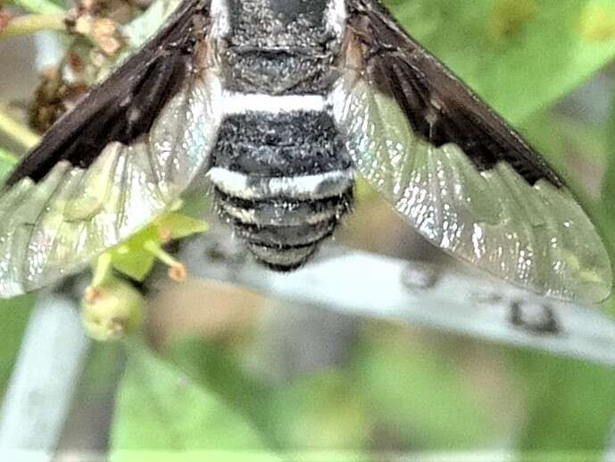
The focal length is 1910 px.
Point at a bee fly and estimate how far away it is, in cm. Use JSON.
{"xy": [282, 116], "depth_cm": 5.0}
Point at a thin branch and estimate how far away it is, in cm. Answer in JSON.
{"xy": [430, 301], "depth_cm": 5.8}
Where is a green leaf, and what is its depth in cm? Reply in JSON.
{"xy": [528, 8], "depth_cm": 5.6}
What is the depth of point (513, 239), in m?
0.049
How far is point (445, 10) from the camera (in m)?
0.057
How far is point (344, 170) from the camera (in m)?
0.051
